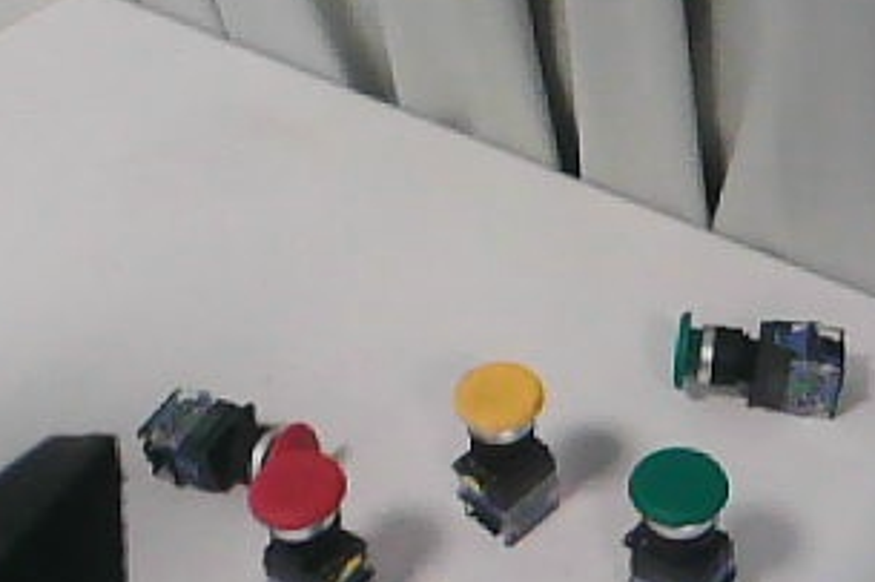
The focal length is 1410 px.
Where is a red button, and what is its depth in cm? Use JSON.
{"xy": [296, 491], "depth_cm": 55.8}
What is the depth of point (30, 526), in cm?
9.5
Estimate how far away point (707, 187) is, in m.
0.78
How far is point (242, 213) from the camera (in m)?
0.82
